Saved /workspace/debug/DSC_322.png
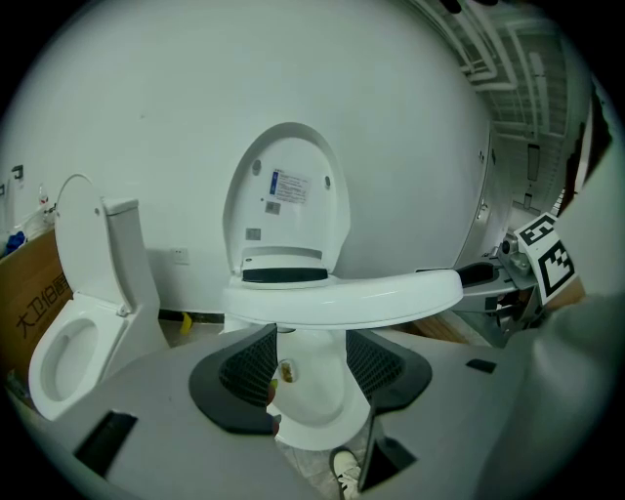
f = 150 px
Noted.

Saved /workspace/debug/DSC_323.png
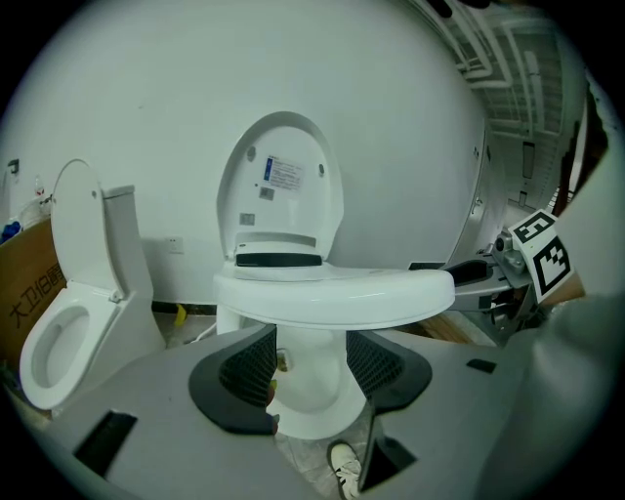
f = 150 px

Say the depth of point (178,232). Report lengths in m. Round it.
Approx. 0.51 meters.

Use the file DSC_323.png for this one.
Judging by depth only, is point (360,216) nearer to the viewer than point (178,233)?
No.

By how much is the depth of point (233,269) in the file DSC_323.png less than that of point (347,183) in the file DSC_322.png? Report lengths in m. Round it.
0.22 meters.

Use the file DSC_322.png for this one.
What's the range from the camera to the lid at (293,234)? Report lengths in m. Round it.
Approx. 0.53 meters.

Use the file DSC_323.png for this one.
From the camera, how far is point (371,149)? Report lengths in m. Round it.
Approx. 0.63 meters.

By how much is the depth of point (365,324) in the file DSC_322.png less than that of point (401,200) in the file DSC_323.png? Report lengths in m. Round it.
0.73 meters.

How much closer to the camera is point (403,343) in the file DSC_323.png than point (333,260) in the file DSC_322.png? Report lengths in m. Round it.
0.52 meters.

